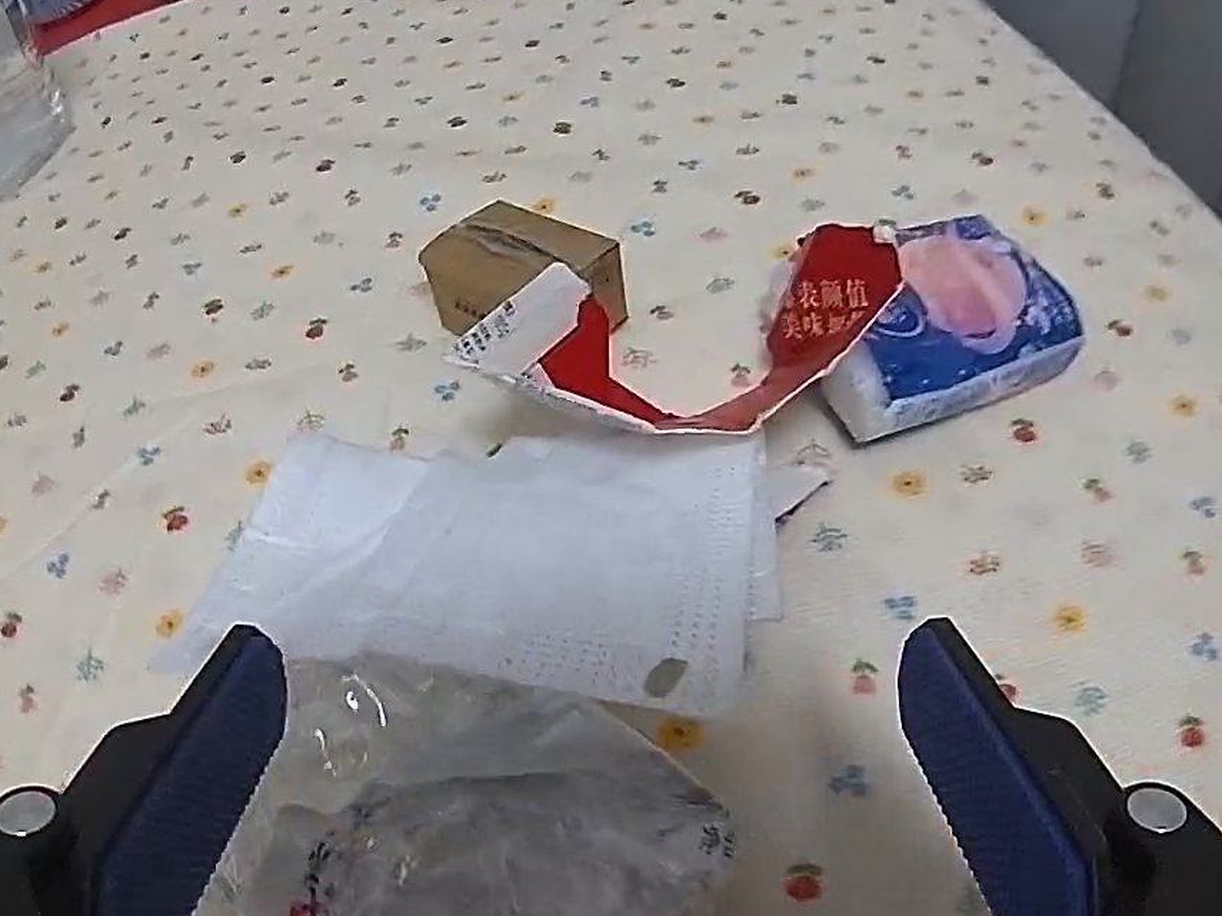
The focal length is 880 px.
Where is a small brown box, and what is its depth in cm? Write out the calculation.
Location: (480, 259)
Opposite edges: (424, 269), (621, 262)
Apparent span = √((621 - 424)² + (269 - 262)²) = 197 px
Physical span ≈ 5.2 cm
Distance = focal length × physical span / apparent span = 880 × 5.2 / 197 = 23.2 cm
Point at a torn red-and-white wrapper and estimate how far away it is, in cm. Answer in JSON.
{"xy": [543, 343], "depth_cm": 18.6}
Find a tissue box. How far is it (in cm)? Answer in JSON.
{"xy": [981, 325], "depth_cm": 20.2}
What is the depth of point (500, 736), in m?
0.125
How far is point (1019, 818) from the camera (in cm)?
7.3
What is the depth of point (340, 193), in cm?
30.0
